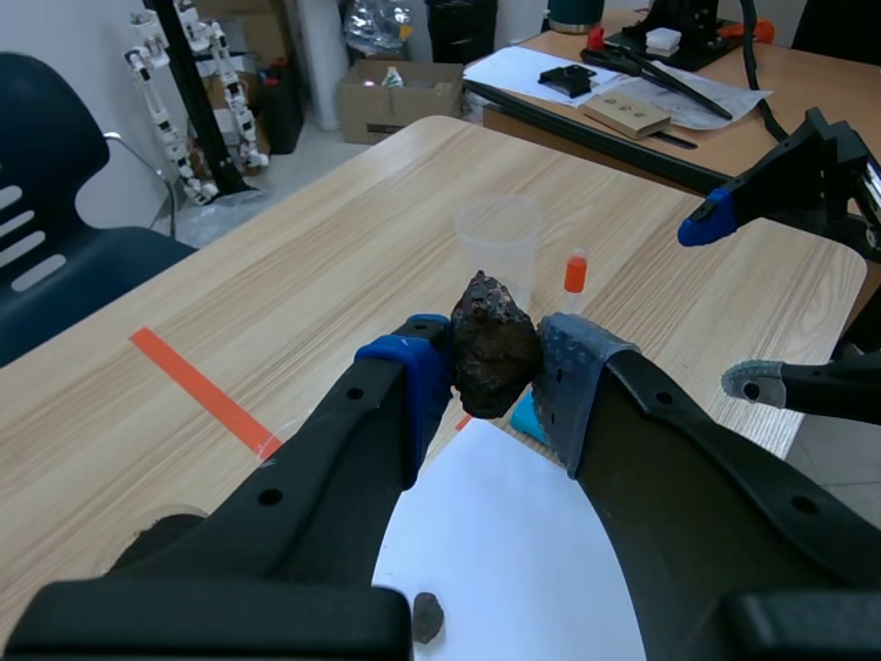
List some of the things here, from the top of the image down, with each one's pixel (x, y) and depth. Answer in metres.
- white humanoid robot: [150, 55], 1.527 m
- white paper sheet: [515, 69], 0.913 m
- cardboard box: [369, 112], 2.089 m
- white paper sheet: [684, 112], 0.787 m
- small wooden box: [633, 119], 0.744 m
- blue plastic object: [722, 223], 0.296 m
- clear plastic bag: [196, 226], 1.652 m
- clear plastic cup: [499, 234], 0.508 m
- dark blue chair: [57, 269], 1.018 m
- tube with orange cap: [577, 269], 0.329 m
- small dark stone: [496, 344], 0.138 m
- blue plastic object: [428, 372], 0.124 m
- blue plastic object: [523, 419], 0.417 m
- white paper sheet: [519, 562], 0.358 m
- small dark stone: [428, 616], 0.321 m

